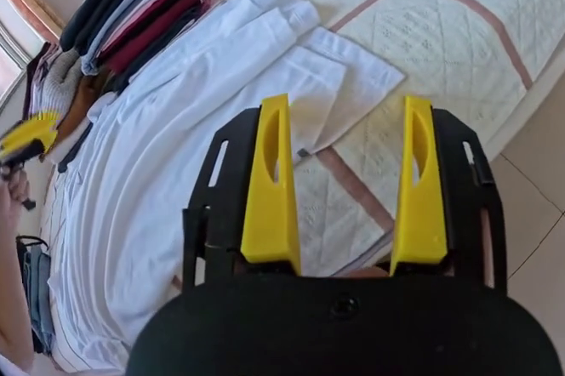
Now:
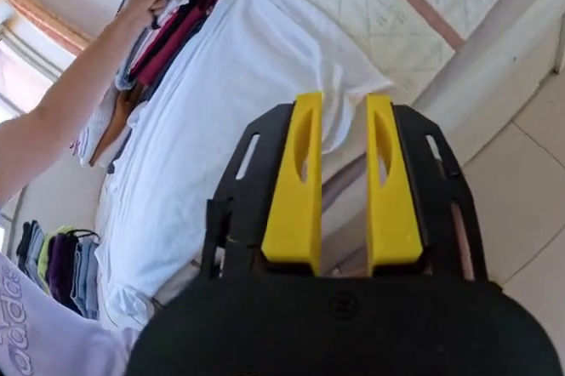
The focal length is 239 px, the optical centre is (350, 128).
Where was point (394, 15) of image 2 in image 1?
[491, 51]
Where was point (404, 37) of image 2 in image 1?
[497, 73]
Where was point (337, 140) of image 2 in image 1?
hidden
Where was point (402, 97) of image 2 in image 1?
[491, 126]
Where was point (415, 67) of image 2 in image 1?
[502, 101]
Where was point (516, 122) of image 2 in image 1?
hidden
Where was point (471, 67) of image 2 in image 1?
[525, 104]
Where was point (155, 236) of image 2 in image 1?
[157, 277]
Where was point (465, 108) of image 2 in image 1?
[510, 137]
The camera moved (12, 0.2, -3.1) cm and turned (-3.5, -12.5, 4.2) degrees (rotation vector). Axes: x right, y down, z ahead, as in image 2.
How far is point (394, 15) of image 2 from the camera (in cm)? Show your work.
Same point in image 1: (491, 51)
Lens distortion: too large to triangulate
Depth ≈ 18.0 cm
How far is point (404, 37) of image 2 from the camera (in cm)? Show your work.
Same point in image 1: (497, 73)
Lens distortion: too large to triangulate
Depth ≈ 18.2 cm
